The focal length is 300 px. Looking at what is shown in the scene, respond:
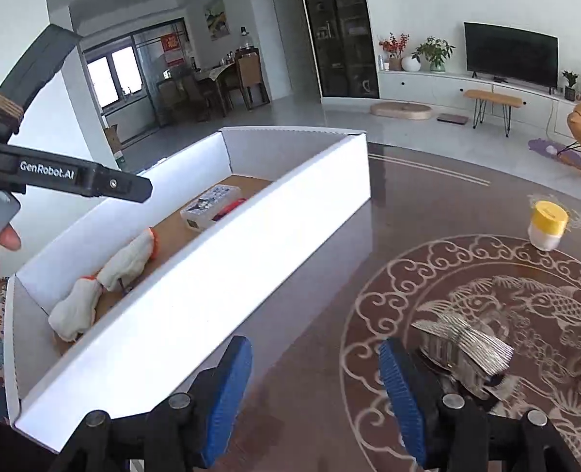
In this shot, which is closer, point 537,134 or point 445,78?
point 537,134

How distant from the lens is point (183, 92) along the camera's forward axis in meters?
4.259

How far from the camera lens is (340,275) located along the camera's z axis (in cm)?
29.8

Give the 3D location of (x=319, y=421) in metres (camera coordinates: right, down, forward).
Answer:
(0.019, 0.131, 0.181)

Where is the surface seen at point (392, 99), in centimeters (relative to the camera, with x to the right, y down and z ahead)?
(102.8, -145.5, 275.0)

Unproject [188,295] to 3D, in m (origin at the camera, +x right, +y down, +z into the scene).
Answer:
(-0.079, 0.045, 0.217)

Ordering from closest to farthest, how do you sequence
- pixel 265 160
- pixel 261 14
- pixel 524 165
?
1. pixel 265 160
2. pixel 524 165
3. pixel 261 14

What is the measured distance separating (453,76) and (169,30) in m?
4.904

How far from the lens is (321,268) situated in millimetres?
313

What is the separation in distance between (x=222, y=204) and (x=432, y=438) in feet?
1.326

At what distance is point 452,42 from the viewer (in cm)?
207.4

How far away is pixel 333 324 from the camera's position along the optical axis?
0.251m

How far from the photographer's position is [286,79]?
4284 millimetres

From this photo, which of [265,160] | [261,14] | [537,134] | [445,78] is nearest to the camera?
[265,160]

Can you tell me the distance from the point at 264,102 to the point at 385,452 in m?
4.750

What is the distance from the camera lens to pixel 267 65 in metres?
3.976

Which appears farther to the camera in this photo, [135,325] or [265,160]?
[265,160]

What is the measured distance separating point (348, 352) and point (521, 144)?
2.456 metres

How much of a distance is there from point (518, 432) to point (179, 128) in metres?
5.013

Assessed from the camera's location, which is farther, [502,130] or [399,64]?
[399,64]

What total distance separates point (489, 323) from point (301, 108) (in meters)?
3.750

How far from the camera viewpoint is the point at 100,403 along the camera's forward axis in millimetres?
165

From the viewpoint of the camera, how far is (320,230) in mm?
336
